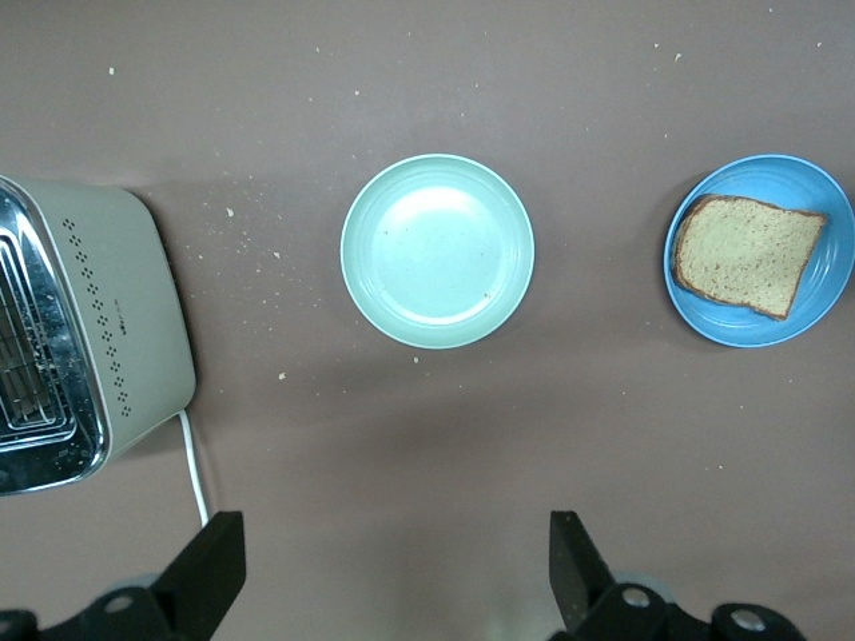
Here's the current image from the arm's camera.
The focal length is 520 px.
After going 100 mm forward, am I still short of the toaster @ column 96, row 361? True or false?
True
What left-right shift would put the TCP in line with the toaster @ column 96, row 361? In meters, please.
0.252 m left
